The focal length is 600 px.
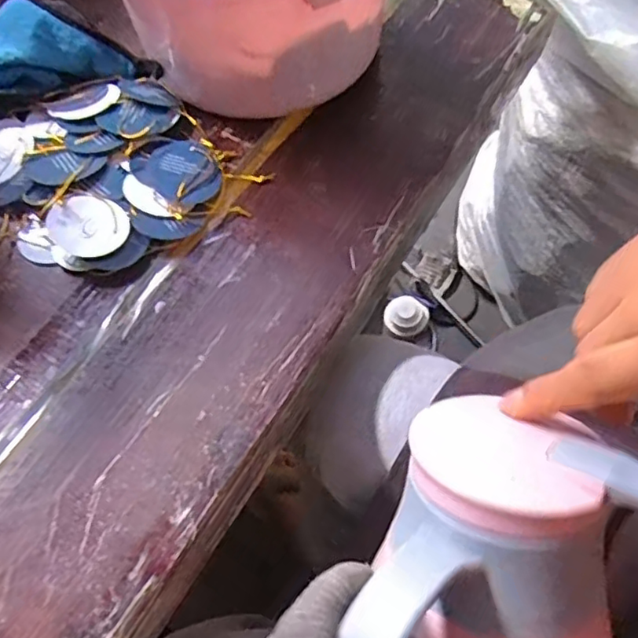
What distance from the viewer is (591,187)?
2.096 feet

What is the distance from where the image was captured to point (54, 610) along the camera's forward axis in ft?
1.050

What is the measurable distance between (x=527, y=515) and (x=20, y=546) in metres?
0.275

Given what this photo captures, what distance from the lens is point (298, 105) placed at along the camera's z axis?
46.1cm

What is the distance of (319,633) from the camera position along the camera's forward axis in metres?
0.221

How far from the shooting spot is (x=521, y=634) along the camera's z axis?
0.794 ft

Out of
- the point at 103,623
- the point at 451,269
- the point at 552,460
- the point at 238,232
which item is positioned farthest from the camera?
the point at 451,269

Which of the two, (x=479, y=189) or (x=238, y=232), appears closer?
(x=238, y=232)

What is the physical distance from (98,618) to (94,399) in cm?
12.5

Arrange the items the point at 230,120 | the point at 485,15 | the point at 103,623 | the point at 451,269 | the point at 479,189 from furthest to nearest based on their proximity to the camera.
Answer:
the point at 451,269, the point at 479,189, the point at 485,15, the point at 230,120, the point at 103,623

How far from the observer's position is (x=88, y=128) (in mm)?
452

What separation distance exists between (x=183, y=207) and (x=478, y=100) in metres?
0.253

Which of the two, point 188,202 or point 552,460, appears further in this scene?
point 188,202

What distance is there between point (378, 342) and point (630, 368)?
0.244 meters

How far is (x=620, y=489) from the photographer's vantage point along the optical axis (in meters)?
0.229

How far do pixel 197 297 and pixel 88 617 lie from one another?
0.198 meters

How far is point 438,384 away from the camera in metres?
0.420

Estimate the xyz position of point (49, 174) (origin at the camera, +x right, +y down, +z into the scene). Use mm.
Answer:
(-193, -104, 431)

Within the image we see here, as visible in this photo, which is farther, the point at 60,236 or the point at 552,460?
the point at 60,236

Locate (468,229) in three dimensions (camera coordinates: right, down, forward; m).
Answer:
(0.290, -0.173, 1.163)

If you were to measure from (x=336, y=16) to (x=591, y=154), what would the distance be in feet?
1.095

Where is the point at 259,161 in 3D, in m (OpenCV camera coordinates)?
(-0.046, -0.121, 0.461)

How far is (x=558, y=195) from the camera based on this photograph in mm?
703
